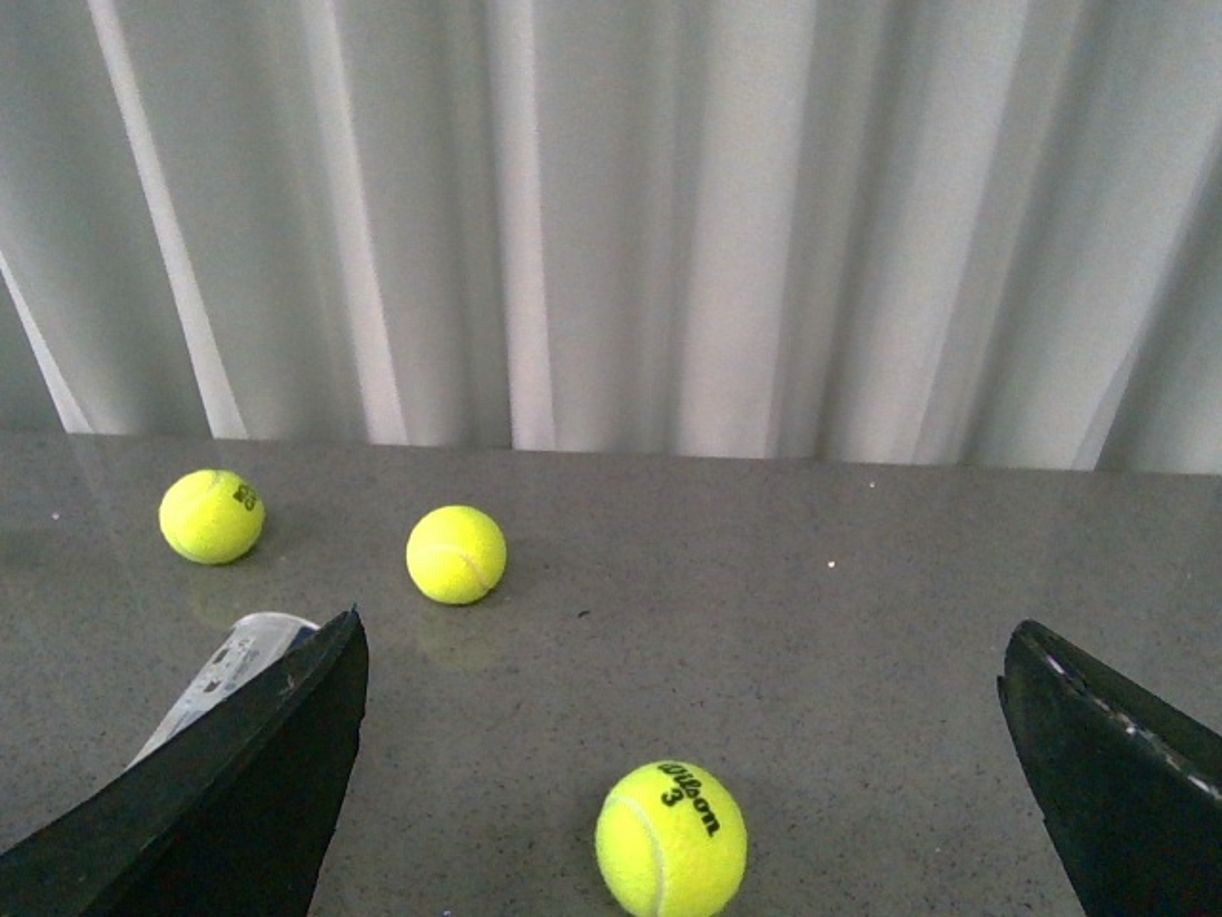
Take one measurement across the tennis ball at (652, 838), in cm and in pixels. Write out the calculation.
Real span ≈ 6.8 cm
Edges: (594, 838), (747, 838)
Span in the image = 747 - 594 = 153 px
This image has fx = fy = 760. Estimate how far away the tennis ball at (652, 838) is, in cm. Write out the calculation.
Depth = focal length × real span / span in the image = 760 × 6.8 / 153 = 33.8 cm
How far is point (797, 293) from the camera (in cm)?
64.4
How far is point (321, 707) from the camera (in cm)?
8.6
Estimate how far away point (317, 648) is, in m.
0.09
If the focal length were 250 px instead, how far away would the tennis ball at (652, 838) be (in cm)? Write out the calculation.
Depth = focal length × real span / span in the image = 250 × 6.8 / 153 = 11.1 cm
